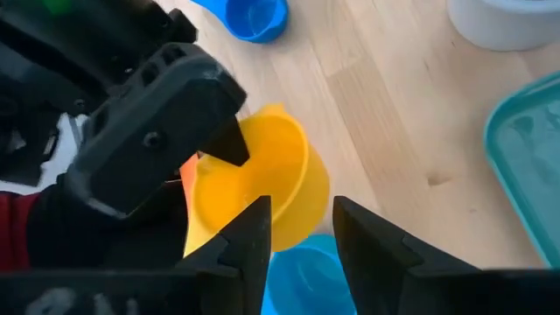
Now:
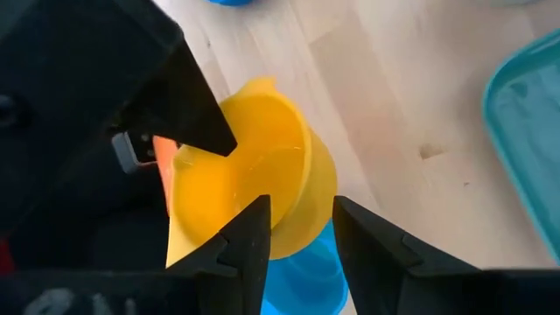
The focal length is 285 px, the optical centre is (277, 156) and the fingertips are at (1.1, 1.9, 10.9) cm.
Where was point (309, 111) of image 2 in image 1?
[325, 137]
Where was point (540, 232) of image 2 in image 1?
[542, 255]
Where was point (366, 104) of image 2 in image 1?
[378, 134]
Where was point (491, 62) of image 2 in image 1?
[491, 102]
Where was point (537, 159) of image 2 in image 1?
[538, 189]
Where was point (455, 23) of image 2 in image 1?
[459, 66]
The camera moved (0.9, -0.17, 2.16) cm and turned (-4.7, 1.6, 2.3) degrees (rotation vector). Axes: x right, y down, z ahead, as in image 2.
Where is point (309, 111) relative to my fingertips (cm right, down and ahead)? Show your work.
In image 1: (325, 137)
Lens distortion: small
Without the rotation = (325, 137) rotated by (4.7, -1.6, -2.3) degrees = (316, 112)
Parallax in x = 316 - 309 = 7 px, too small to triangulate
Depth by eye ≈ 25.6 cm
Right of the camera = (x - centre x) * depth / focal length = (309 - 277) * 25.6 / 285 = 2.9 cm
Down from the camera = (y - centre y) * depth / focal length = (111 - 156) * 25.6 / 285 = -4.0 cm
Offset = (right, down, depth) - fingertips = (2.9, -4.0, 25.6) - (1.1, 1.9, 10.9) = (1.8, -5.9, 14.7) cm
Between the fingers? no
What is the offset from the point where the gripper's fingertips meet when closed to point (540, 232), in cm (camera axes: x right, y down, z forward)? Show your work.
In image 1: (542, 255)
Lens distortion: small
Without the rotation = (542, 255) rotated by (4.7, -1.6, -2.3) degrees = (525, 217)
Parallax in x = 525 - 540 = -15 px
Pixels from centre = 525 - 277 = 248 px
Depth = (focal length * move right - pixels from centre * move ahead) / parallax = (285 * 0.9 - 248 * 2.16) / (-15) = (256.5 - 535.68) / (-15) = -279.18 / (-15) = 18.6 cm
Right of the camera ≈ 17.4 cm
Down from the camera ≈ 5.1 cm
Offset = (right, down, depth) - fingertips = (17.4, 5.1, 18.6) - (1.1, 1.9, 10.9) = (16.3, 3.2, 7.7) cm
Between the fingers? no
